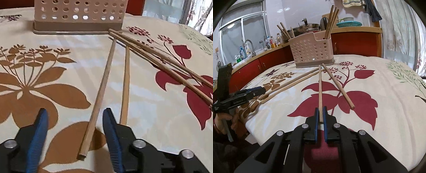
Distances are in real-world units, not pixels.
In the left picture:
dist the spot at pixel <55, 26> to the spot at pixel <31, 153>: 0.245 metres
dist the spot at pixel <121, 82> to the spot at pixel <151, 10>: 1.432 metres
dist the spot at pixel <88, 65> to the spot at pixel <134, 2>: 0.547 metres
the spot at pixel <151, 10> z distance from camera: 1.383 metres
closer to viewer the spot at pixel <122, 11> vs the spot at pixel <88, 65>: The spot at pixel <88, 65>
